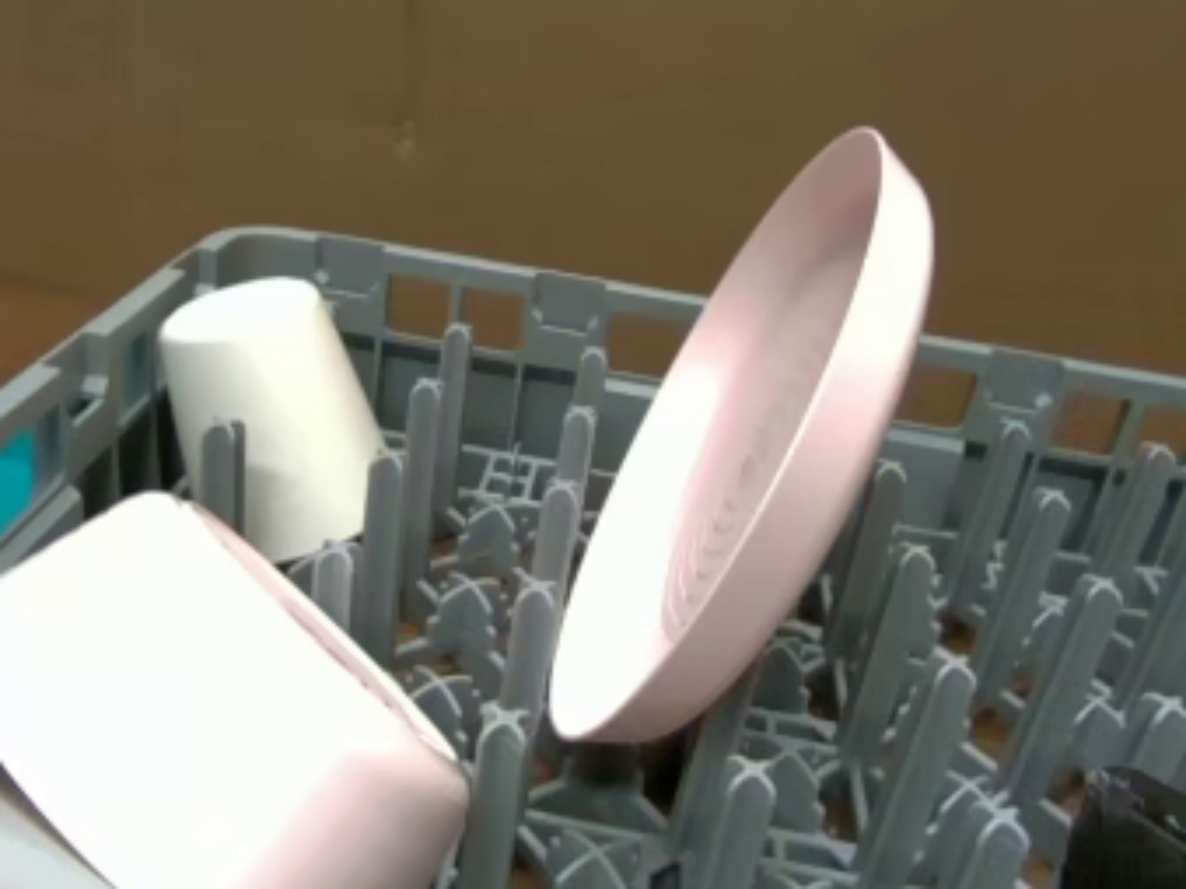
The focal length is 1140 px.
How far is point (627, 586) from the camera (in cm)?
37.6
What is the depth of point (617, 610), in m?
0.37
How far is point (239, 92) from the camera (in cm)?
59.5
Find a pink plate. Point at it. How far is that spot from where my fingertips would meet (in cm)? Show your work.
Where the fingertips would meet: at (516, 825), depth ~ 9.5 cm
Pink plate: at (781, 390), depth ~ 35.3 cm
Forward = object depth - fingertip depth = 35.3 - 9.5 = 25.8 cm
Right of the fingertips ~ 8.2 cm
Down from the fingertips ~ -4.0 cm
Distance = sqrt(forward**2 + right**2 + down**2) = sqrt(25.8**2 + 8.2**2 + (-4.0)**2) = 27.4 cm
